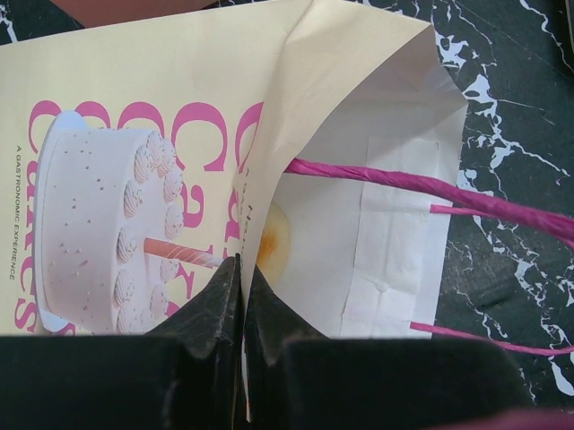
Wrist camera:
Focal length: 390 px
Find the distance between the surface at 3,407 and the camera. Answer: 28 mm
Quick one: depth of the surface at 354,322? Answer: 246 mm
Of the surface at 448,262 and the surface at 401,382, which one is farther from the camera? Answer: the surface at 448,262
Give me the range from the camera to the surface at 491,90. Answer: 300 mm
Measure the surface at 491,90 to the surface at 354,322, straight line. Answer: 199 mm
Estimate the distance between the camera and the surface at 542,340. Answer: 298 mm
what depth is the surface at 543,97 at Answer: 297 mm
How far does the surface at 401,382 sit from the surface at 448,262? Answer: 293 mm
